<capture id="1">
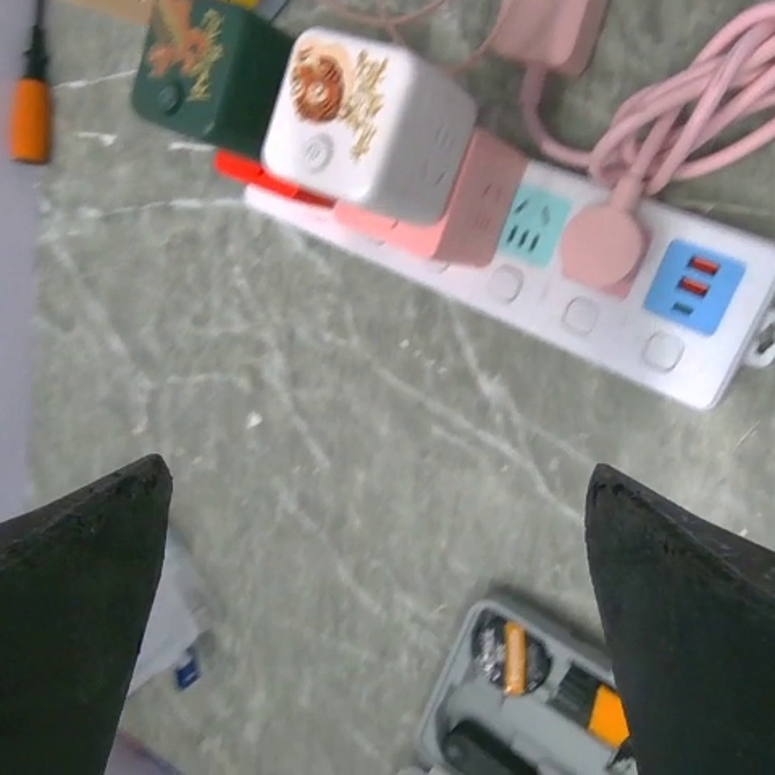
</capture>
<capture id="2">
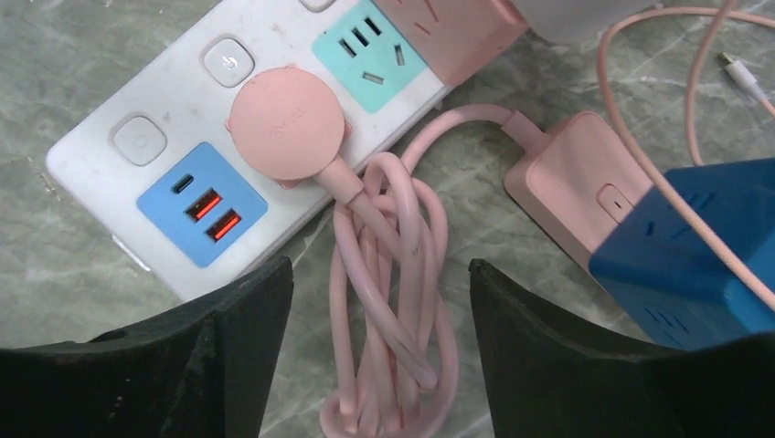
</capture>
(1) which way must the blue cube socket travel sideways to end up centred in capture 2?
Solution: right
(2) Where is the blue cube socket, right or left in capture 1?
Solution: right
